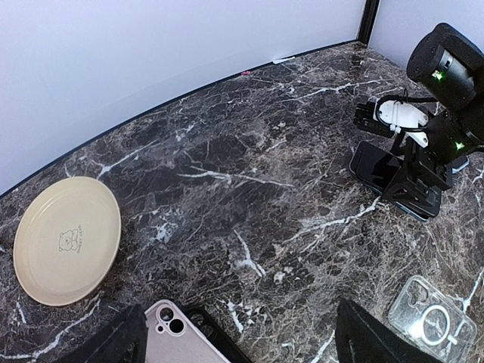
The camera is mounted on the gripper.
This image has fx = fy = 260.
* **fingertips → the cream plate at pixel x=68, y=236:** 0.342 m
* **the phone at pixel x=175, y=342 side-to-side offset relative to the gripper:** 0.067 m to the left
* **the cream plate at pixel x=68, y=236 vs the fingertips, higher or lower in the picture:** higher
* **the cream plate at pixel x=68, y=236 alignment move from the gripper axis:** 0.252 m to the left, 0.117 m down
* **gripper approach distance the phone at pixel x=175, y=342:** 0.084 m
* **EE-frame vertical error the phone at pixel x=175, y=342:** 0.165 m down
